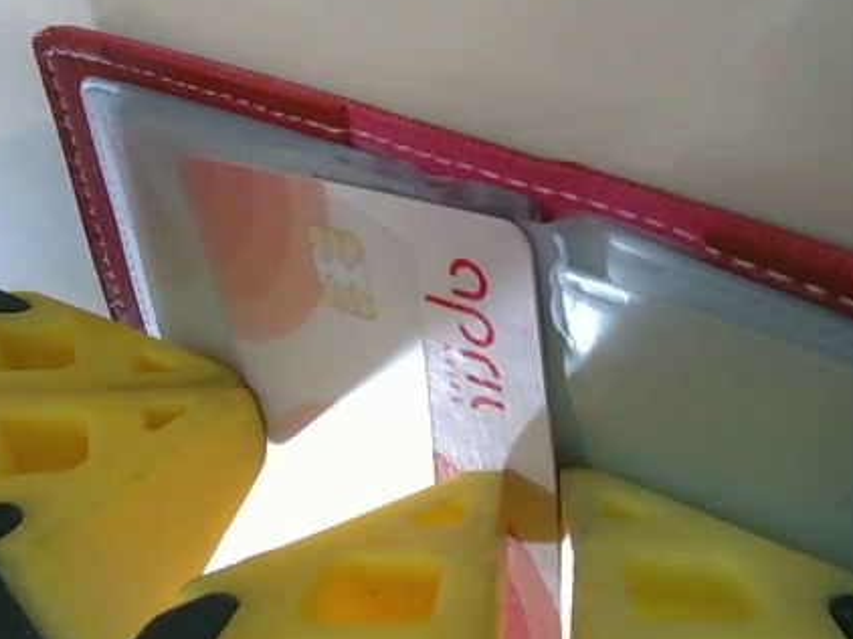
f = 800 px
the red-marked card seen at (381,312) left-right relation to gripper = left
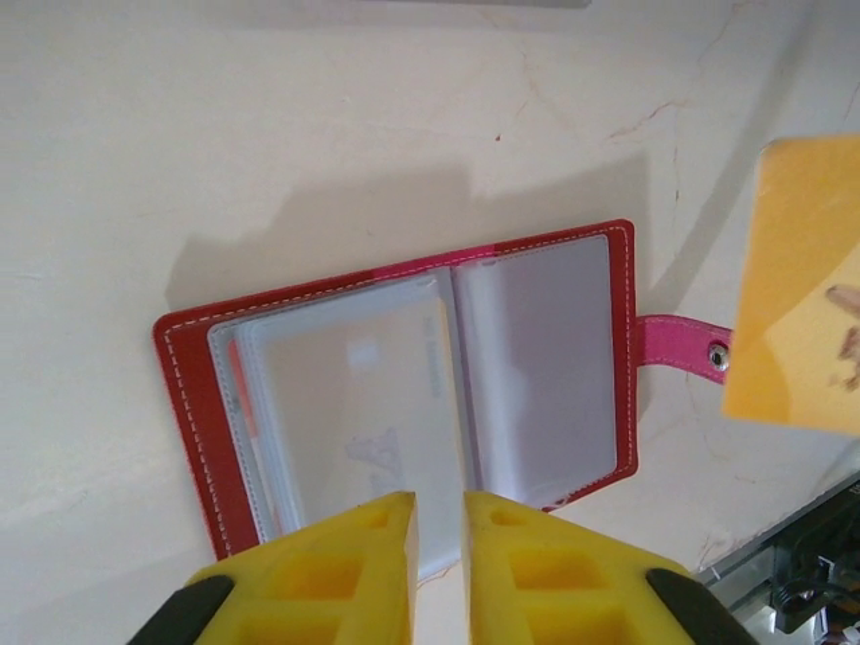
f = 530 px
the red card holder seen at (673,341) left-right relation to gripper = right
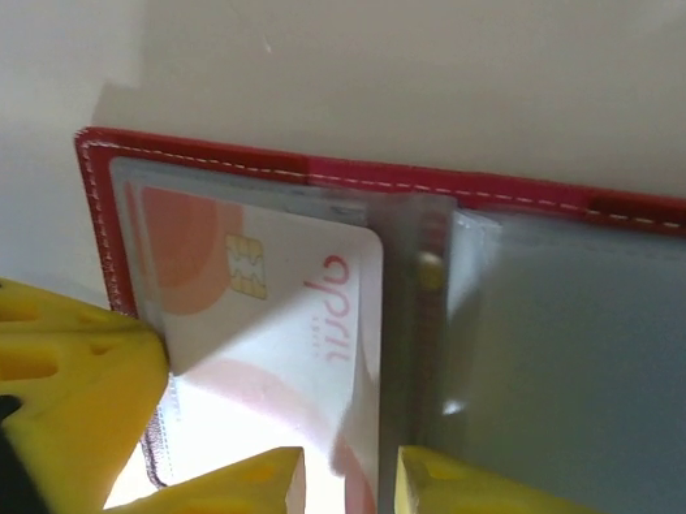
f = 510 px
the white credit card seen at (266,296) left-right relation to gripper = left
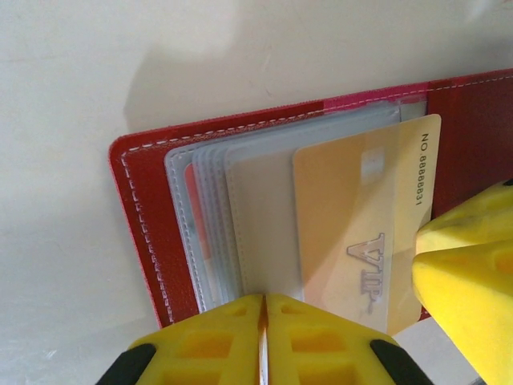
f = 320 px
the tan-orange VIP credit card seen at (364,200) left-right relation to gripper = right
